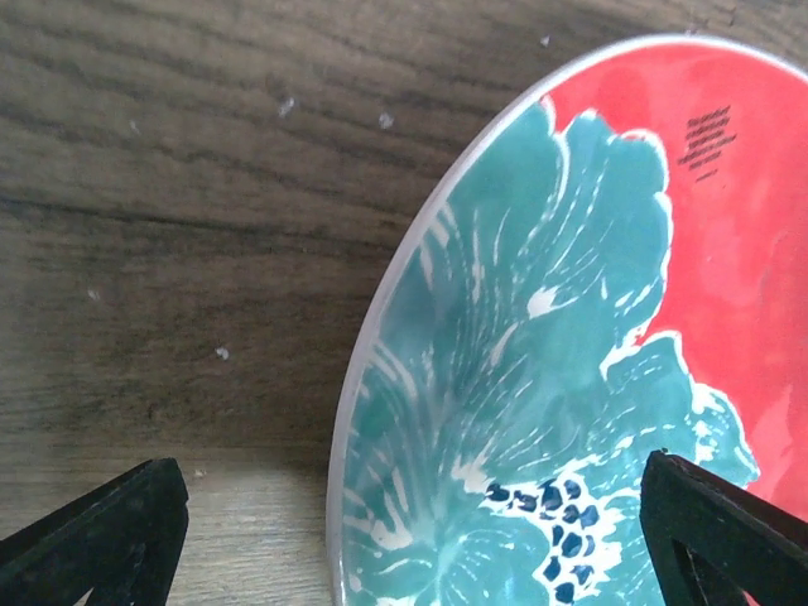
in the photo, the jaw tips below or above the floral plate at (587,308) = Below.
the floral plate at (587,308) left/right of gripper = Right.
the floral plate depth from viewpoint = 13.3 cm.
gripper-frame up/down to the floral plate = Up 1.5 cm.
